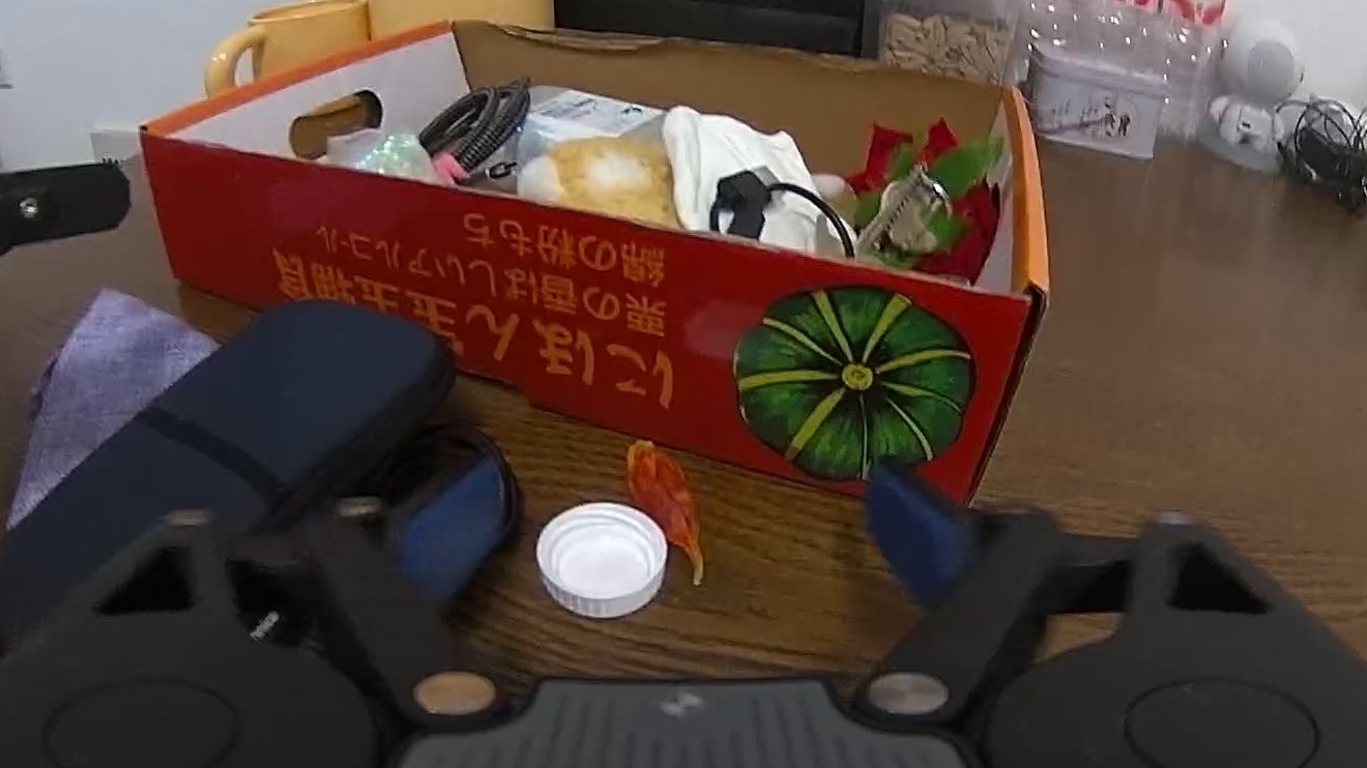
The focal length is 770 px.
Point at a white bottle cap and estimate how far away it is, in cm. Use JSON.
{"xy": [599, 551], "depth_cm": 17.2}
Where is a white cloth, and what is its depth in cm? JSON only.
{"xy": [708, 149], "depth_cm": 25.0}
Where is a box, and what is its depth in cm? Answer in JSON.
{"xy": [788, 363], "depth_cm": 18.7}
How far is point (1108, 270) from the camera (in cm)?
33.5
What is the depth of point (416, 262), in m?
0.22
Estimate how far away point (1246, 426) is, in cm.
22.8
